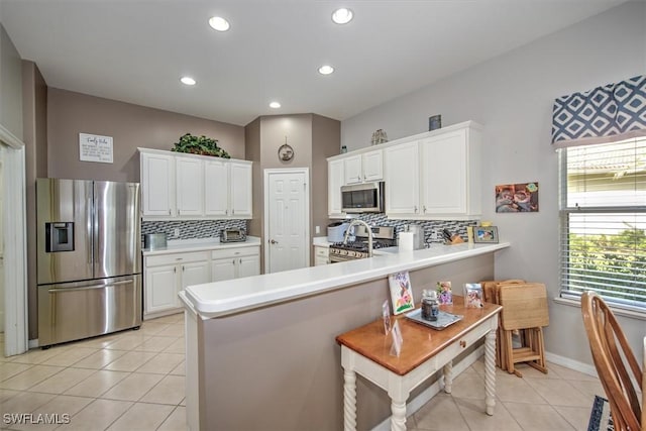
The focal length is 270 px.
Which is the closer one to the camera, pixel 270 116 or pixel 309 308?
pixel 309 308

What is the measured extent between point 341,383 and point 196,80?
3.52 meters

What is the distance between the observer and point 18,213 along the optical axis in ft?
8.66

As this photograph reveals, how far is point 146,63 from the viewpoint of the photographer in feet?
9.40

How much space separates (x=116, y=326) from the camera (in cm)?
313

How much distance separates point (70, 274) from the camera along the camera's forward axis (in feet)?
9.44

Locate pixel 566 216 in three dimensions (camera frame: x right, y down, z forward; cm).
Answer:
(221, 1, 244)

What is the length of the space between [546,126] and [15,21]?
4.72m

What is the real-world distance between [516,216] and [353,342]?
7.61 feet

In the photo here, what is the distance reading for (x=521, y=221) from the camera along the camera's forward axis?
267 cm

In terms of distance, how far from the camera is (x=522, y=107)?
2.65 meters

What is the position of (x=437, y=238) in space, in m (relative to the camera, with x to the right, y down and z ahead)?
(1.44, 0.29, 3.38)

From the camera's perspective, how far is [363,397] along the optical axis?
1567 millimetres

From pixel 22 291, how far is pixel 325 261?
3349mm

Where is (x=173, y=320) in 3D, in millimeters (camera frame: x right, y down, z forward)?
(-1981, 1387, 3545)

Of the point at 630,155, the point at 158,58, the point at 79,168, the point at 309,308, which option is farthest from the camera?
the point at 79,168

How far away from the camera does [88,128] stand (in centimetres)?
359

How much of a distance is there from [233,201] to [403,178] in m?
2.76

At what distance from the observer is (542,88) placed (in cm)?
253

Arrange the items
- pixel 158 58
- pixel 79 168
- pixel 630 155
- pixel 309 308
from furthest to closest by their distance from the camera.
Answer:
pixel 79 168 → pixel 158 58 → pixel 630 155 → pixel 309 308

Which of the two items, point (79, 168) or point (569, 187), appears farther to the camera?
point (79, 168)

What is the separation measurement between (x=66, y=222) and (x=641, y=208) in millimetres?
5239

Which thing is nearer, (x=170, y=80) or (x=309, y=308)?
(x=309, y=308)
